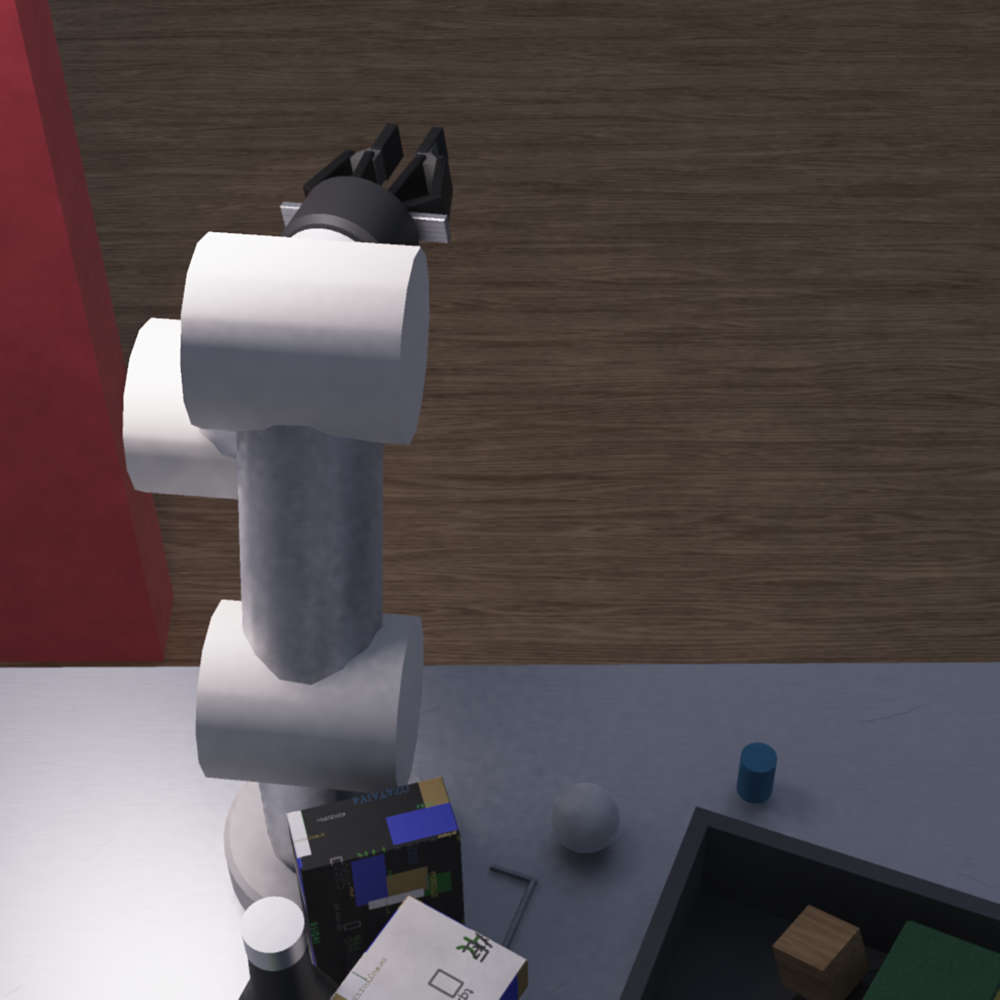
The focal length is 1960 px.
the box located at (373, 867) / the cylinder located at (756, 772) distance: 0.3 meters
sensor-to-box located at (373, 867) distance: 1.0 meters
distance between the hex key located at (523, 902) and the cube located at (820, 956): 0.2 meters
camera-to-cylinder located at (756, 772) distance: 1.2 meters
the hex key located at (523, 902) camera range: 1.2 meters
